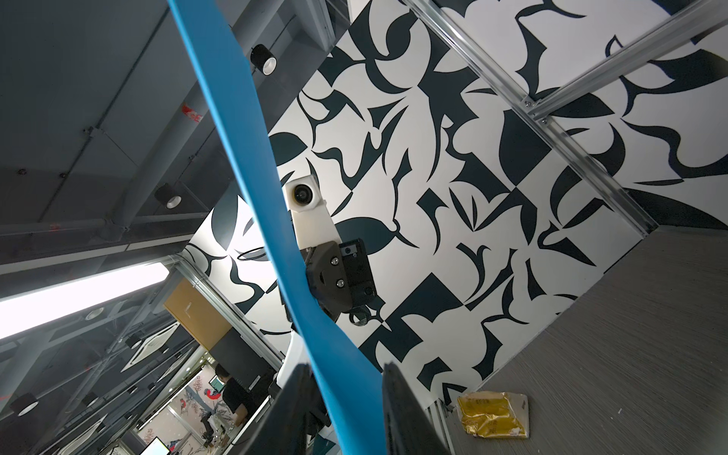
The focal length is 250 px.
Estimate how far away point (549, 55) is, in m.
0.522
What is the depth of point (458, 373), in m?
0.779
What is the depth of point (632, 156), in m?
0.557
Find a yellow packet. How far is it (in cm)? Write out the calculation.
Location: (492, 413)
Edge pixels: (458, 414), (529, 414)
Span in the image = 529 - 458 = 71 px
True span ≈ 15.8 cm
Depth = focal length · true span / span in the image = 250 · 15.8 / 71 = 55.6 cm
